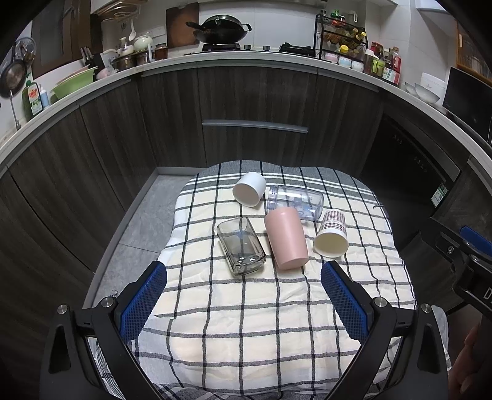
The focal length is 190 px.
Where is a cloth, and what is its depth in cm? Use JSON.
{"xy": [263, 331], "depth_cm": 27.0}
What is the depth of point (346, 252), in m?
0.376
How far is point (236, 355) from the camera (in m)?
0.239
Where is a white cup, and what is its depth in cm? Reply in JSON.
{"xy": [248, 190], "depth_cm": 43.1}
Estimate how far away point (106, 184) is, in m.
0.764
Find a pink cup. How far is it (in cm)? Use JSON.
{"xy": [282, 222], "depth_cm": 35.2}
